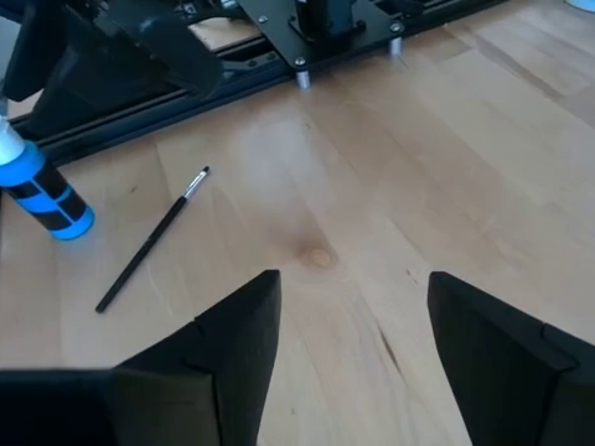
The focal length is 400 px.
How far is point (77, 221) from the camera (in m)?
0.306
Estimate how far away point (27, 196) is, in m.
0.273
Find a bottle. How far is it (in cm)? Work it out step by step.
Location: (32, 186)
Opposite edges: (10, 194), (44, 156)
Apparent size = √((44 - 10)² + (194 - 156)²) = 51 px
True size ≈ 3.4 cm
Depth = focal length × true size / apparent size = 400 × 3.4 / 51 = 26.7 cm
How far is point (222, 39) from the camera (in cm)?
47.6
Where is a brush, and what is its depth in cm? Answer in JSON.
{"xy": [151, 242], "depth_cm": 29.9}
